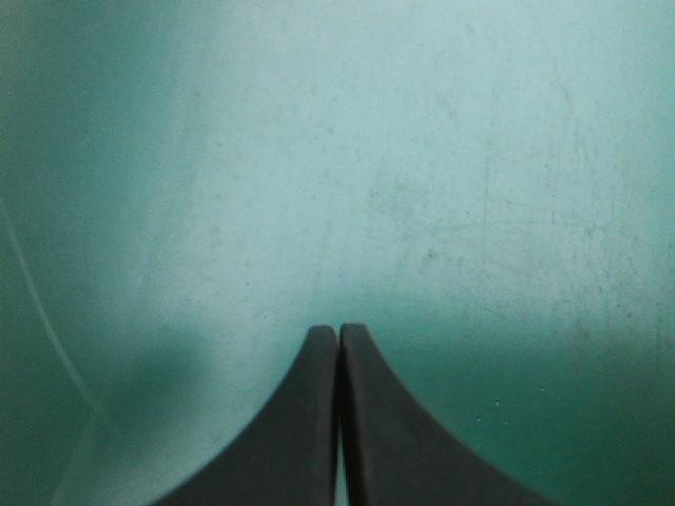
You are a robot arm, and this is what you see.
distance from camera to pixel (x=528, y=267) ... 29 cm.
pixel (x=582, y=56)-pixel (x=170, y=84) closer to camera ... Pixel (x=170, y=84).
closest to lens, pixel (x=100, y=363) or pixel (x=387, y=304) ... Pixel (x=100, y=363).
distance camera to pixel (x=394, y=50) ... 28 cm.
pixel (x=119, y=114) depth ... 22 cm.
